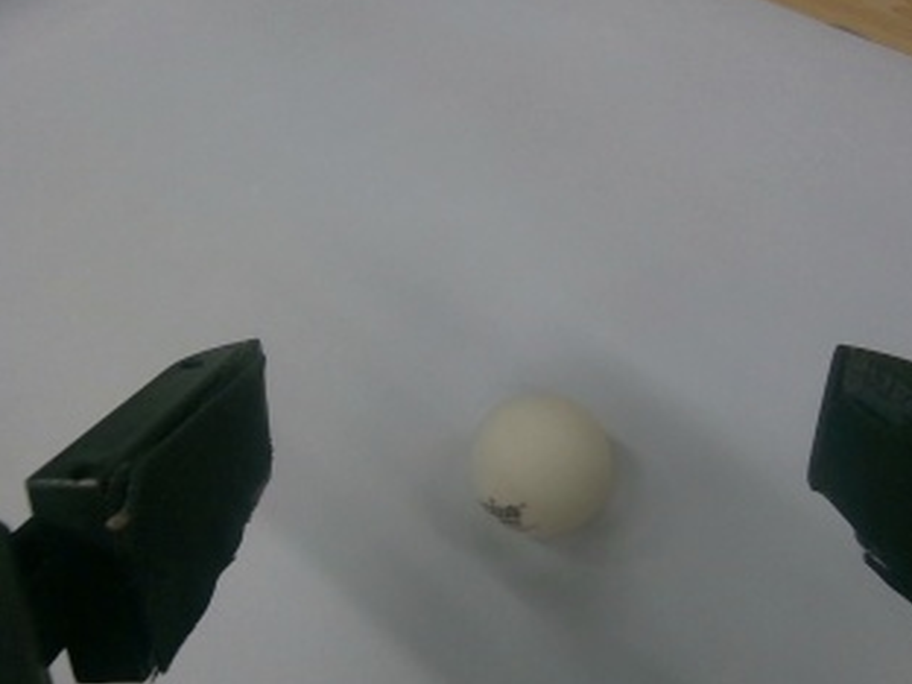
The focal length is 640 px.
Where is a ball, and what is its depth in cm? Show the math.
Position in the image: (539, 466)
Edge pixels: (472, 466), (615, 466)
Span in the image = 615 - 472 = 143 px
Physical span ≈ 3.9 cm
Distance from the camera = focal length · physical span / span in the image = 640 · 3.9 / 143 = 17.5 cm
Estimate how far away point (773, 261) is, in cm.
24.3
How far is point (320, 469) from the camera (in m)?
0.203
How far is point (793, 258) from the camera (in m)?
0.244
